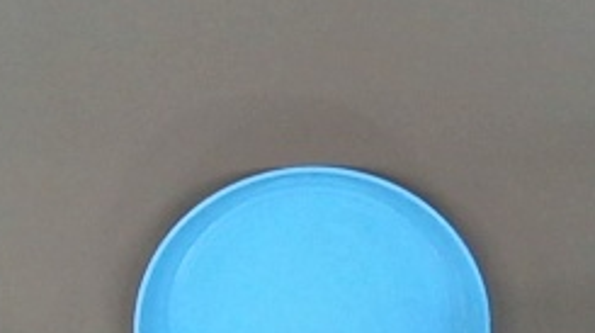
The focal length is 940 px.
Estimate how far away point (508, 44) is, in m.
0.487
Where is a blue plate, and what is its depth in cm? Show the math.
Pixel: (314, 309)
Edges: (134, 329), (489, 329)
Apparent span = 489 − 134 = 355 px
Real span ≈ 20.0 cm
Depth = focal length × real span / apparent span = 940 × 20.0 / 355 = 53.0 cm
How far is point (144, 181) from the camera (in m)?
0.518
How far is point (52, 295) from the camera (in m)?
0.543
